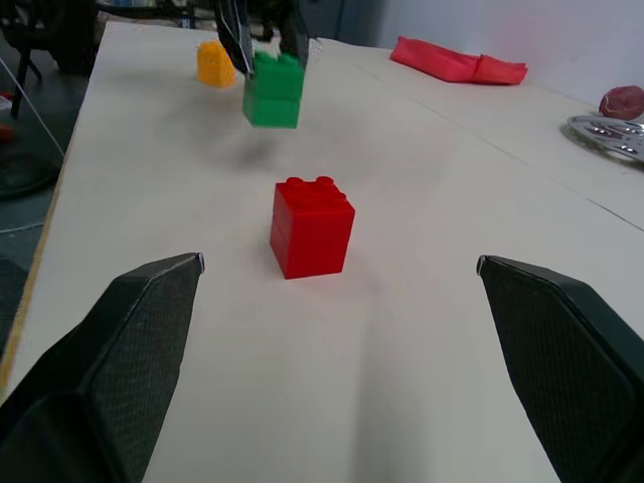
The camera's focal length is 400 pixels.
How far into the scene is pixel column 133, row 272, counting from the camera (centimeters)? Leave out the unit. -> 7.8
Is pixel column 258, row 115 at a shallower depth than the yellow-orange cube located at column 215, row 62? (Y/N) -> Y
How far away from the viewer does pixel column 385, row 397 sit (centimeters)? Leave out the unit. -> 14.4
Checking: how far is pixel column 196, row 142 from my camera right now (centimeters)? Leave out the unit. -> 30.4
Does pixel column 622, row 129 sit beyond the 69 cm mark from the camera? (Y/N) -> N
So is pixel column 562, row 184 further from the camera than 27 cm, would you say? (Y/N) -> Y
